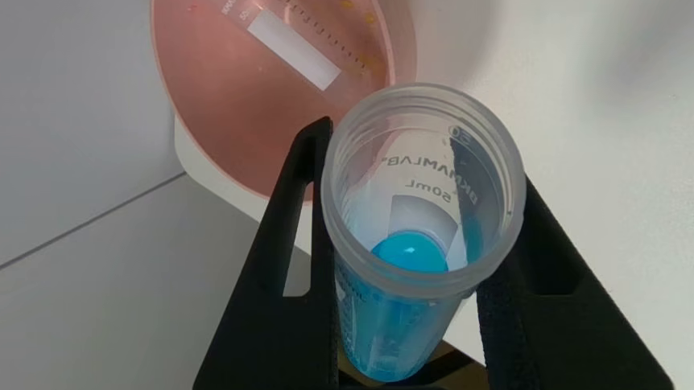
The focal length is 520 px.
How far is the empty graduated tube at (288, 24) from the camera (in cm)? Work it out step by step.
Real size ≈ 2.9 cm
Opposite edges: (269, 48), (304, 6)
Size in pixels = sqrt((304 - 269)^2 + (48 - 6)^2) = 55 px
Distance = focal length * real size / size in pixels = 520 * 2.9 / 55 = 27.4 cm
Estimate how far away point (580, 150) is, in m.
0.263
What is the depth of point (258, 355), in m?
0.070
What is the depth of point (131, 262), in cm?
45.2
